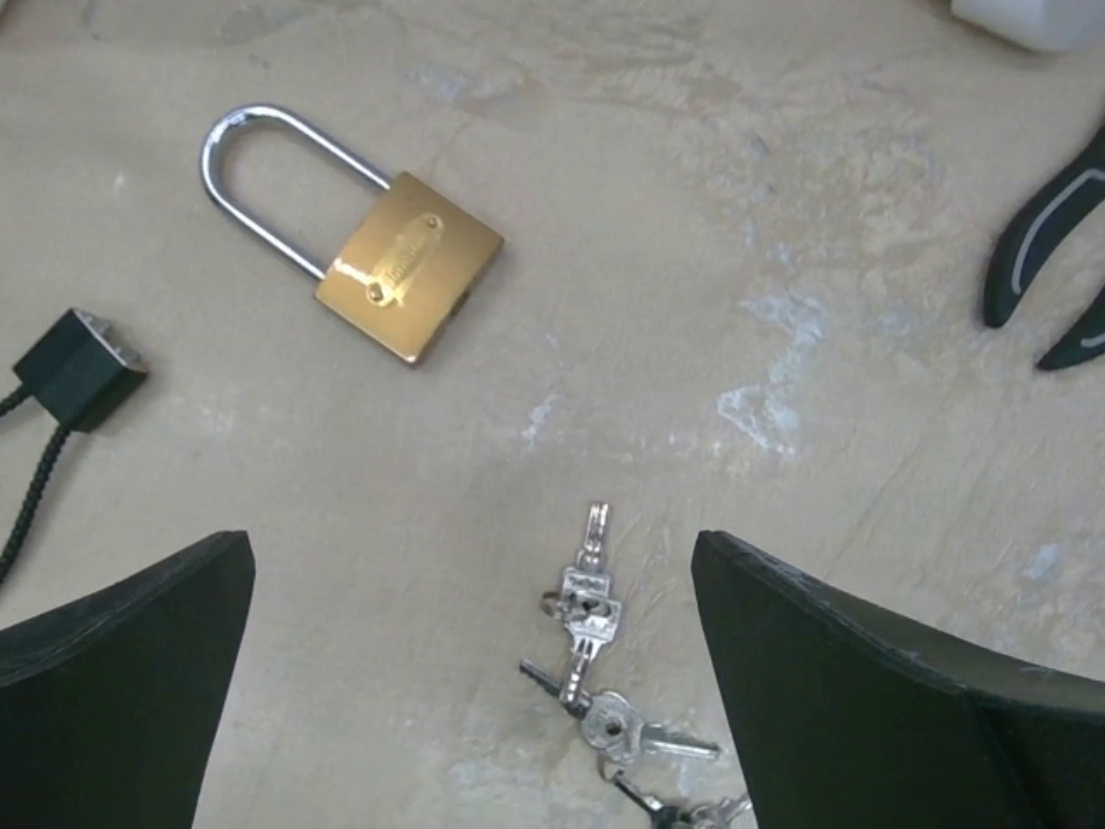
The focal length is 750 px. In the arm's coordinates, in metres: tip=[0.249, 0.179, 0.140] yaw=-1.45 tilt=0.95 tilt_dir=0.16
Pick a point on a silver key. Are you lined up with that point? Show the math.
Silver key: at (582, 605)
Where the gripper would land, going straight down: (496, 545)
Error right in the picture ≈ 0.031 m
Error up in the picture ≈ -0.021 m
Picture right, in the arm's axes = (cos(yaw), sin(yaw)) = (cos(-1.45), sin(-1.45)) = (0.121, -0.993)
Picture up, in the arm's axes = (-sin(yaw), cos(yaw)) = (0.993, 0.121)
Move = error right × picture right + error up × picture up = 0.031 × (0.121, -0.993) + (-0.021) × (0.993, 0.121) = (-0.017, -0.033) m
New position = tip + move = (0.249, 0.179) + (-0.017, -0.033) = (0.232, 0.146) m
Length of the move = √((-0.017)² + (-0.033)²) = 0.037 m
Lined up (within 0.02 m)? 0.037 ≥ 0.02, so no
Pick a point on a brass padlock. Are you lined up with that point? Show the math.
Brass padlock: at (399, 277)
Where the gripper would land, going straight down: (496, 545)
Error right in the picture ≈ -0.032 m
Error up in the picture ≈ 0.094 m
Picture right, in the arm's axes = (cos(yaw), sin(yaw)) = (cos(-1.45), sin(-1.45)) = (0.121, -0.993)
Picture up, in the arm's axes = (-sin(yaw), cos(yaw)) = (0.993, 0.121)
Move = error right × picture right + error up × picture up = -0.032 × (0.121, -0.993) + 0.094 × (0.993, 0.121) = (0.089, 0.043) m
New position = tip + move = (0.249, 0.179) + (0.089, 0.043) = (0.338, 0.222) m
Length of the move = √(0.089² + 0.043²) = 0.099 m
Lined up (within 0.02 m)? 0.099 ≥ 0.02, so no
